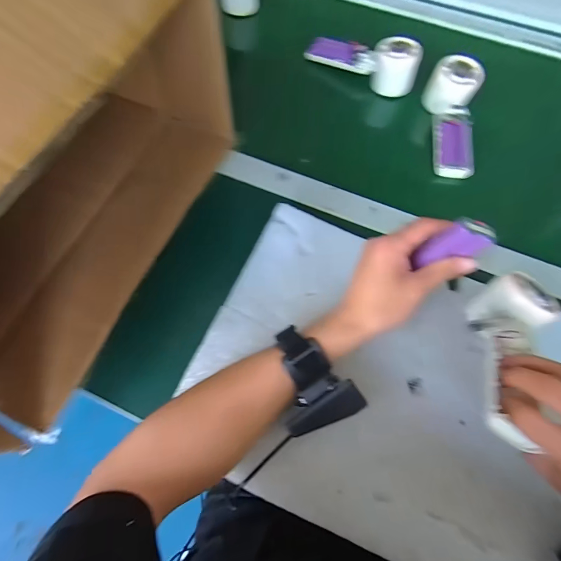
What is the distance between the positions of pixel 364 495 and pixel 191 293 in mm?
288

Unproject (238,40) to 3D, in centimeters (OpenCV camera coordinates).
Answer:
(-7.8, -44.3, 61.3)

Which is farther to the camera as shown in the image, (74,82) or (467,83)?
(467,83)

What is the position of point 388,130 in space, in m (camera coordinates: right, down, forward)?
(0.176, -0.244, 0.537)

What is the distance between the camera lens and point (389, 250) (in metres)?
0.274

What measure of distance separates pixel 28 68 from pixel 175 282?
0.242m

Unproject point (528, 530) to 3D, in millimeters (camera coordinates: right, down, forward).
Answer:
(208, 209, 277)

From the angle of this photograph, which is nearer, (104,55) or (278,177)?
(104,55)

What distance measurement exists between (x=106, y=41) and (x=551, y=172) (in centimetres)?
103.6

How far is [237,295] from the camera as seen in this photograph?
0.360m

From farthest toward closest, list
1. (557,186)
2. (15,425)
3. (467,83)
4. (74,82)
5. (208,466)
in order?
(557,186)
(467,83)
(15,425)
(208,466)
(74,82)

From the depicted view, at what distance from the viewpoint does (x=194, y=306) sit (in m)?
0.429

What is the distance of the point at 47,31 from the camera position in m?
0.229

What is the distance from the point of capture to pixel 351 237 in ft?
1.221

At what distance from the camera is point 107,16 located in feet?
0.802

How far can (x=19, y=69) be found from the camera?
221mm

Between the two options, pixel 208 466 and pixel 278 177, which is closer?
pixel 208 466

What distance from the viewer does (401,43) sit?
0.459 m

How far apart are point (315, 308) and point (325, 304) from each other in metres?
0.012

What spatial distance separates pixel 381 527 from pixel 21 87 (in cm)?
43.0

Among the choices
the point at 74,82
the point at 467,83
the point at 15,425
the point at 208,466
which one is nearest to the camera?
the point at 74,82

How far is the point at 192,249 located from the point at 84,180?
0.161m

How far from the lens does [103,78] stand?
0.243 metres
